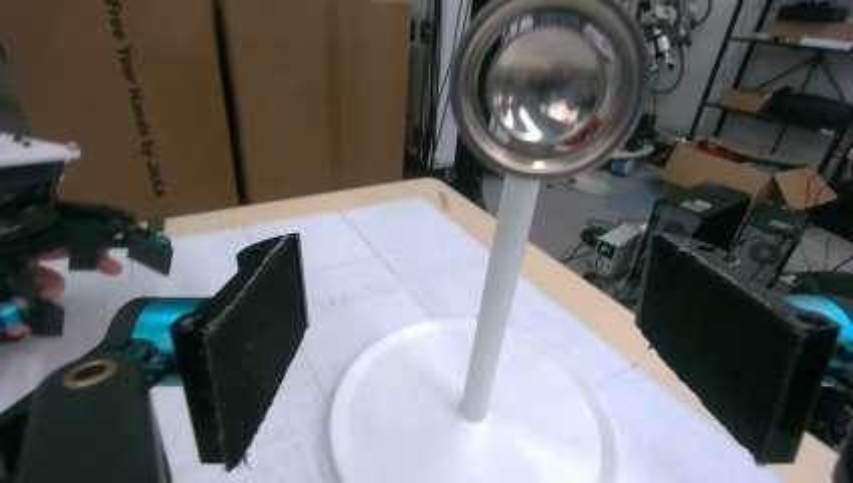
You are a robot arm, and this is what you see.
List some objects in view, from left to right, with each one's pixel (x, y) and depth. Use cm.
large cardboard box: [137, 85]; 158.6 cm
large cardboard box: [318, 89]; 182.7 cm
white round stand: [395, 417]; 31.1 cm
silver metal bowl: [540, 87]; 19.1 cm
black speaker: [713, 214]; 139.8 cm
large cardboard box: [761, 176]; 195.8 cm
black speaker: [773, 230]; 134.9 cm
black metal shelf: [783, 43]; 219.8 cm

